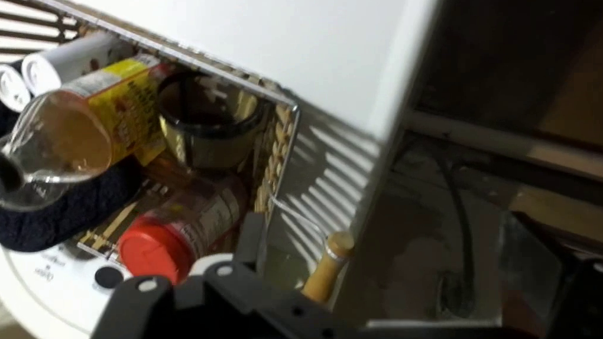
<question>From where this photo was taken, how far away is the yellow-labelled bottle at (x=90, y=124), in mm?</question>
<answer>326</answer>
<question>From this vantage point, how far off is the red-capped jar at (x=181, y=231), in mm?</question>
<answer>380</answer>
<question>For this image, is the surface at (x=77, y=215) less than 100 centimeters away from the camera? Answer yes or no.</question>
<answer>Yes</answer>
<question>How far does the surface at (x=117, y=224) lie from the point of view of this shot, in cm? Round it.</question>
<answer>50</answer>
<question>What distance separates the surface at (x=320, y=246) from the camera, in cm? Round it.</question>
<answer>49</answer>
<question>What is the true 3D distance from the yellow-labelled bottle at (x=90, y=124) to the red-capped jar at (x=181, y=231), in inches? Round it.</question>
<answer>5</answer>
